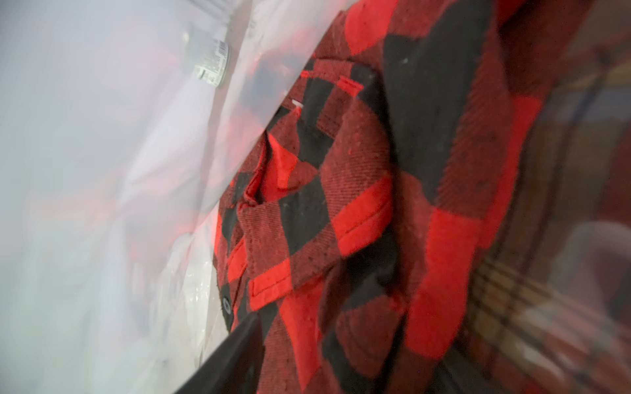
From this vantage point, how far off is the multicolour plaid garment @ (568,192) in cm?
5.4 cm
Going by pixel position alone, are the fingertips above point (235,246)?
no
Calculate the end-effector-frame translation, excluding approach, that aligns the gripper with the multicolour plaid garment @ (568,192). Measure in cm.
right 6.1 cm, then up 6.4 cm
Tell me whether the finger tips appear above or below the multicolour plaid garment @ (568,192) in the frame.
below
